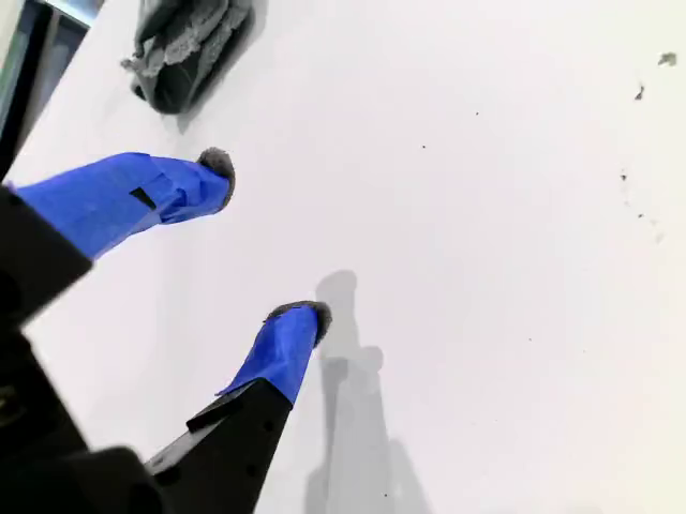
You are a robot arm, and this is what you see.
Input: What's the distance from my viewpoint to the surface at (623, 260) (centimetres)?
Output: The depth is 10.9 centimetres.
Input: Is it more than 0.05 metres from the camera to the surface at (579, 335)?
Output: Yes.
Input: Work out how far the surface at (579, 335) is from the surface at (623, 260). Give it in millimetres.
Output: Roughly 19 millimetres.
